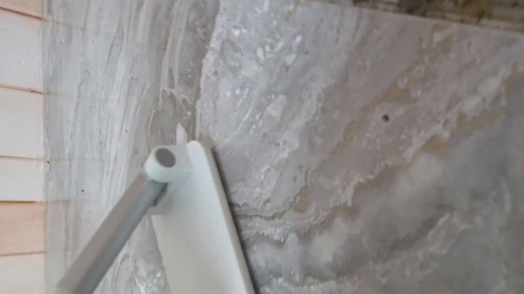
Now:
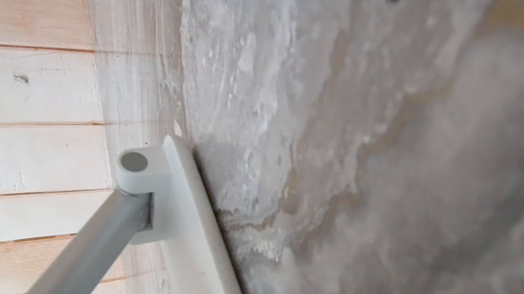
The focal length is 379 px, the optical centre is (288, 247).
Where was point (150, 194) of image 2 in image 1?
[166, 183]
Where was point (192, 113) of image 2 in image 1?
[205, 125]
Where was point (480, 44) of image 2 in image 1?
[423, 154]
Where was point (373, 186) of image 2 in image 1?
[362, 204]
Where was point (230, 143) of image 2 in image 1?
[247, 157]
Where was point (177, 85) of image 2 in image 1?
[189, 99]
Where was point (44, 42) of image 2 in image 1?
out of view
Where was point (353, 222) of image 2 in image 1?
[347, 222]
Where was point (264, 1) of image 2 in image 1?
[298, 81]
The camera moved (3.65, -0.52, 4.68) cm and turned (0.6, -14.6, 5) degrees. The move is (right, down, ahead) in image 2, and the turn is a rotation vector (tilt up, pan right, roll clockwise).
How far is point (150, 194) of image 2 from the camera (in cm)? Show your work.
Same point in image 1: (166, 183)
Lens distortion: small
Corrected for the turn = (166, 183) rotated by (-0.6, 14.6, -5) degrees = (262, 196)
Shift in x = 262 - 150 = 112 px
Pixels from centre = 262 - 288 = -26 px
Depth = (focal length × move right - pixels from centre × move ahead) / shift = (379 × 3.65 - (-26) × 4.68) / 112 = (1383.35 - (-121.68)) / 112 = 1505.03 / 112 = 13.4 cm
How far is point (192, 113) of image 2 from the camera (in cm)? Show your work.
Same point in image 1: (205, 125)
Lens distortion: small, but non-square pixels can throw off triangulation
Depth by eye ≈ 13.4 cm
